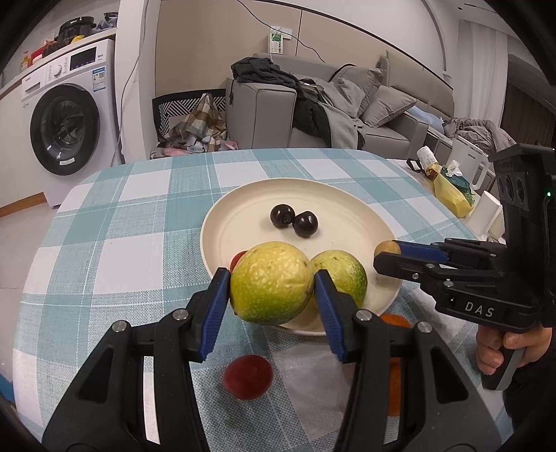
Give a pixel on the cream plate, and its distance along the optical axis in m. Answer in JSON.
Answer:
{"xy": [243, 209], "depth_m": 0.237}

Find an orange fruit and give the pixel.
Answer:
(394, 382)

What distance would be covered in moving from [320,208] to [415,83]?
2460mm

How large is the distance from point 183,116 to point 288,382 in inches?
61.33

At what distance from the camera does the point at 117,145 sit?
0.818 m

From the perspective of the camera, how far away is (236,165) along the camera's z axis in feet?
1.118

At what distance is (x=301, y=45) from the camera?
47.97 inches

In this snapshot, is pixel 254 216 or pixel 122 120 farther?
pixel 122 120

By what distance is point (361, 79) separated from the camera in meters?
1.073

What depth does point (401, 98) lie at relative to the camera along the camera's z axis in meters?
1.114

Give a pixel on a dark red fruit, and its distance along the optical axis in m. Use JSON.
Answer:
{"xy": [247, 377], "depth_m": 0.096}

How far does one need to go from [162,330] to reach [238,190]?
0.616ft

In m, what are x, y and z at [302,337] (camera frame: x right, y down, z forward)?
(0.024, 0.090, 0.142)

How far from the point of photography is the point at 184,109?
4.109 ft

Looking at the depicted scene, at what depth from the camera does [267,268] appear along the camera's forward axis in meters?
0.104

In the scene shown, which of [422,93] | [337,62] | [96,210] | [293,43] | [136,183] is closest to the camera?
[96,210]

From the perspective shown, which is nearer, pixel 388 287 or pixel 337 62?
pixel 388 287

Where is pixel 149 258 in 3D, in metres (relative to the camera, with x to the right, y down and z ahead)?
(-0.117, 0.039, 0.181)

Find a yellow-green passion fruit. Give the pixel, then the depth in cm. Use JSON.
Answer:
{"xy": [271, 283], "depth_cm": 10.0}

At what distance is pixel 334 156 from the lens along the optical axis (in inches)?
16.74

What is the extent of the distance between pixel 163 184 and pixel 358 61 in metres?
1.985
